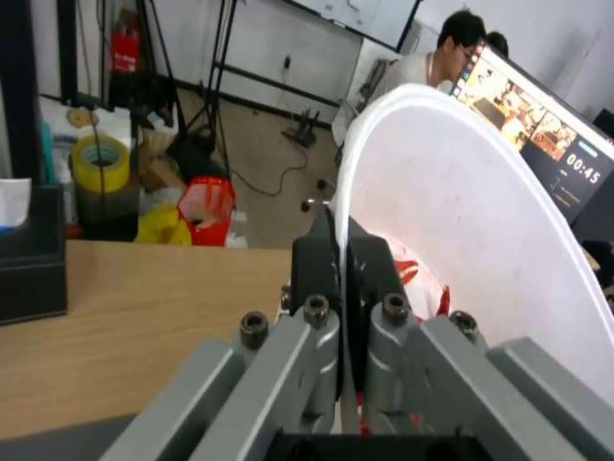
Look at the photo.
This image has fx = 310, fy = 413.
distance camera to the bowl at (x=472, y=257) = 220 mm
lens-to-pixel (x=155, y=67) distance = 2236 mm
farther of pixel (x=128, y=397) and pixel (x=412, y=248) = Pixel (x=128, y=397)
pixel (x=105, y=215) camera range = 776 mm
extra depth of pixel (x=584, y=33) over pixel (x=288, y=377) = 2996 mm
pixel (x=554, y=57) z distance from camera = 3110 mm
